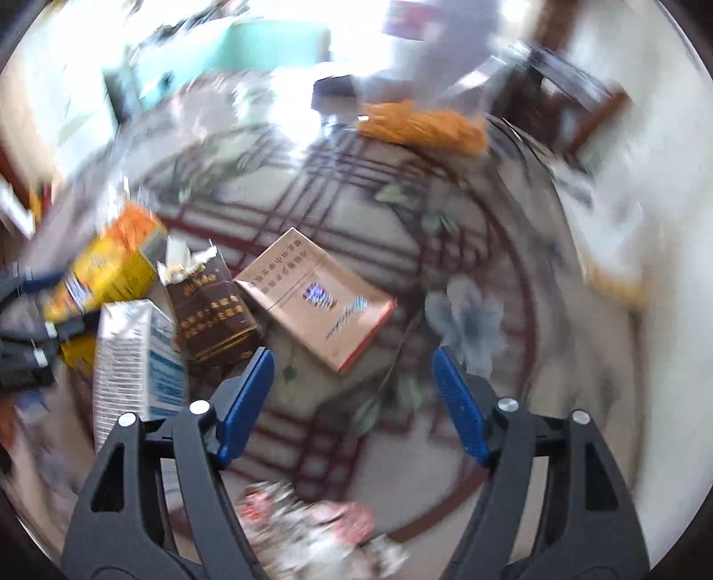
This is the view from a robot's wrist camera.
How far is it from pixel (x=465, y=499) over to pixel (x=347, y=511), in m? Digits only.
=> 0.073
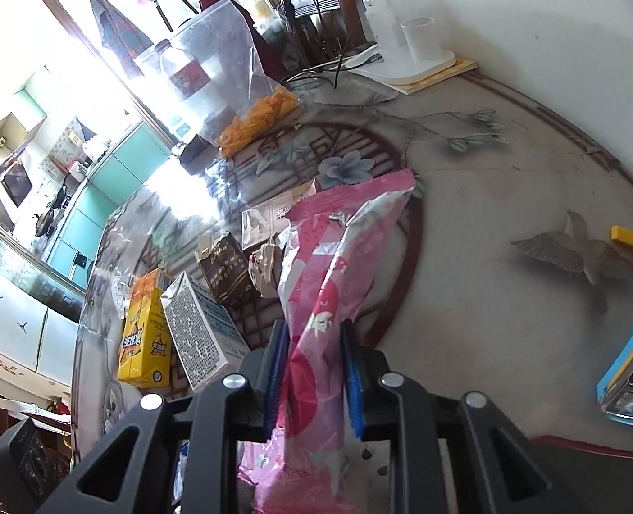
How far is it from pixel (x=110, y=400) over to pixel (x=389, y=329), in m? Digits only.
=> 0.378
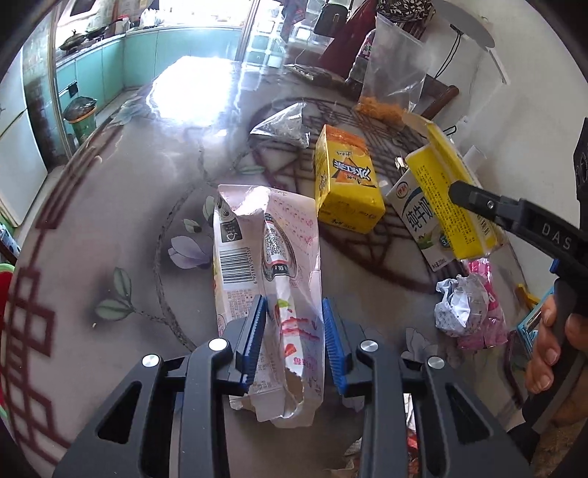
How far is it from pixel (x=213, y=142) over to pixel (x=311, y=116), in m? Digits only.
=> 0.191
